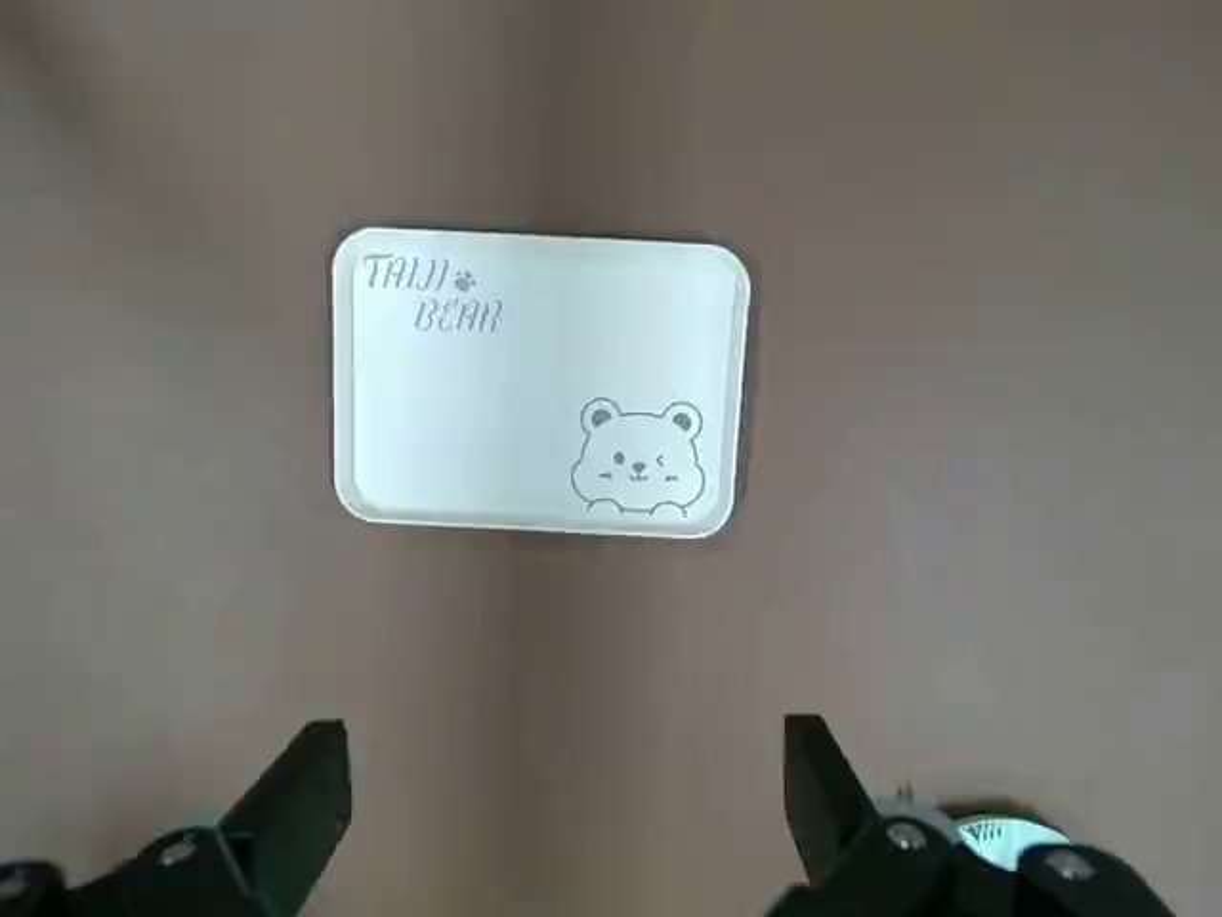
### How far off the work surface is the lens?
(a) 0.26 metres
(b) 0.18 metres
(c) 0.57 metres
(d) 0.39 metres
c

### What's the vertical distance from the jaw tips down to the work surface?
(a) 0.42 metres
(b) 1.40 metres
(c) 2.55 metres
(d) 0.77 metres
a

